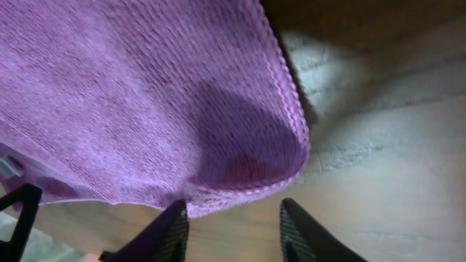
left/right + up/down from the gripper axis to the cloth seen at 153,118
It's 0.033 metres to the left and 0.033 metres up in the gripper's frame.
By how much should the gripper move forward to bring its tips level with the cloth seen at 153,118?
About 0.023 metres.
